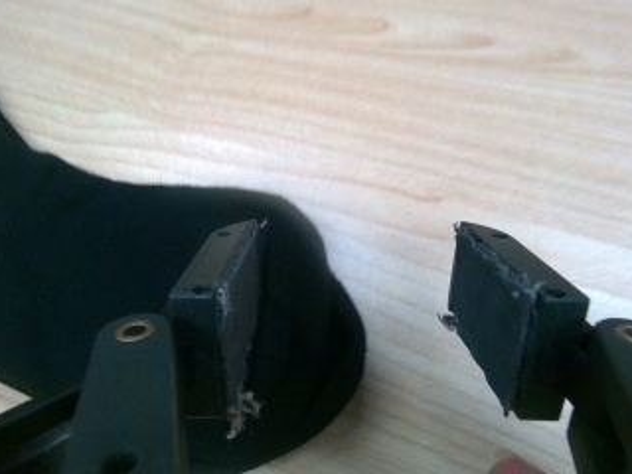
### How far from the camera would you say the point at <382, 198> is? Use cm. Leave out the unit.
16.4

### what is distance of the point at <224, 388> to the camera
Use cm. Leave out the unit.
7.1

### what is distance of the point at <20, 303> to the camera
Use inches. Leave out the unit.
5.7

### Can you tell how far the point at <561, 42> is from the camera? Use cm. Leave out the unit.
19.7

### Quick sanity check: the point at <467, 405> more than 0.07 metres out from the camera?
Yes.

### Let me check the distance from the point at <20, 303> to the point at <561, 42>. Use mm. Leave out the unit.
247

